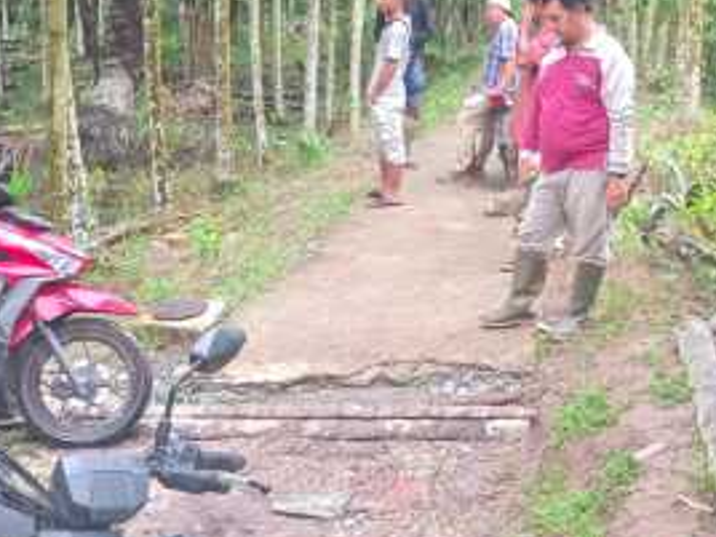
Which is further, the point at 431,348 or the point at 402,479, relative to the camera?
the point at 431,348

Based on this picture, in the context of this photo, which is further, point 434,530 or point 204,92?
point 204,92

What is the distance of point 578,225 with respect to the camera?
656cm

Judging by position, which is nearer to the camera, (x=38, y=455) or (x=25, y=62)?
(x=38, y=455)

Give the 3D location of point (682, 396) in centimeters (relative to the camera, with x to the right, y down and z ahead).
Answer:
(137, 54, 545)

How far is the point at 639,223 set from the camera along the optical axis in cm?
842

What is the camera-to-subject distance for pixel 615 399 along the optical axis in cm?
576

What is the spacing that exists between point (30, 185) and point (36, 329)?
5.96m

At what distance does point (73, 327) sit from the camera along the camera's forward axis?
5.97 metres

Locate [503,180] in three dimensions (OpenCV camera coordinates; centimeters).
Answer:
(132, -80, 1177)

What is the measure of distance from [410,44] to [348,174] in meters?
2.73

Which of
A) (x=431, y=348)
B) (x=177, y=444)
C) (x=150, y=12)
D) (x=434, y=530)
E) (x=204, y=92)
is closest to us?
(x=177, y=444)

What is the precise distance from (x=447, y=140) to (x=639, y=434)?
11.1 meters

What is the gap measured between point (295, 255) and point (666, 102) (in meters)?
8.72

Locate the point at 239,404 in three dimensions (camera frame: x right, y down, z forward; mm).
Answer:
(-571, 665, 6598)

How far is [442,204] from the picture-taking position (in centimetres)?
1111

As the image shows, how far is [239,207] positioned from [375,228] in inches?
87.5

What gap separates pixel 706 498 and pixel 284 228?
253 inches

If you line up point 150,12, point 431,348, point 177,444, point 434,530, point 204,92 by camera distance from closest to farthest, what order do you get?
point 177,444 < point 434,530 < point 431,348 < point 150,12 < point 204,92

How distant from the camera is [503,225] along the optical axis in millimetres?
10019

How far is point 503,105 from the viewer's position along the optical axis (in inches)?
443

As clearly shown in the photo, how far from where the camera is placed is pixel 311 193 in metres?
12.2

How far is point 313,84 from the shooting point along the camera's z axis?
15.2 m
